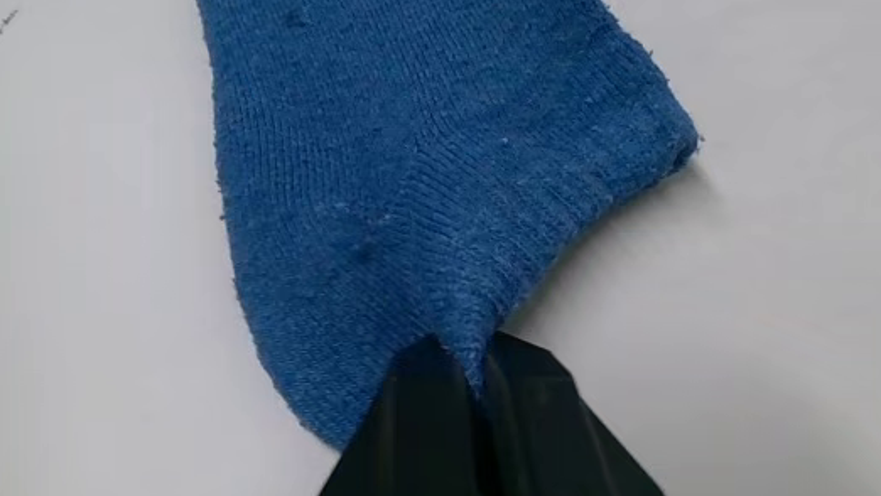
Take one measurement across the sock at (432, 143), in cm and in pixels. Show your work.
True span: about 8.0 cm
Endpoints: (217, 171), (685, 112)
Apparent span = sqrt((685 - 217)^2 + (171 - 112)^2) = 472 px
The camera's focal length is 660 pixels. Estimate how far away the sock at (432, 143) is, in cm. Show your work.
Depth = focal length * true span / apparent span = 660 * 8.0 / 472 = 11.2 cm
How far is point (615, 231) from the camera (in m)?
0.102
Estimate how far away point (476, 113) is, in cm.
11.3
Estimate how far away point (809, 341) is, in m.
0.095
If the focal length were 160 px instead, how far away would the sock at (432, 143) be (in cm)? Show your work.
Depth = focal length * true span / apparent span = 160 * 8.0 / 472 = 2.7 cm
